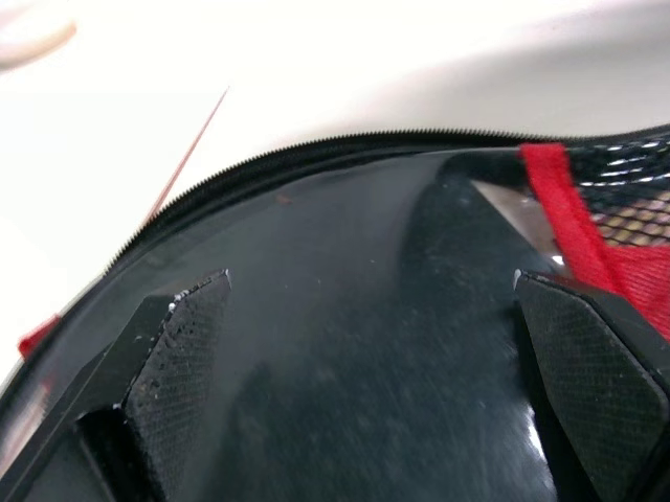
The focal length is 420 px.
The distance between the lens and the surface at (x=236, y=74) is 23.6 cm.
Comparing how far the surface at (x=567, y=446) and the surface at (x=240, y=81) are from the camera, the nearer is the surface at (x=567, y=446).
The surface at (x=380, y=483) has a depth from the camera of 8.4 cm.
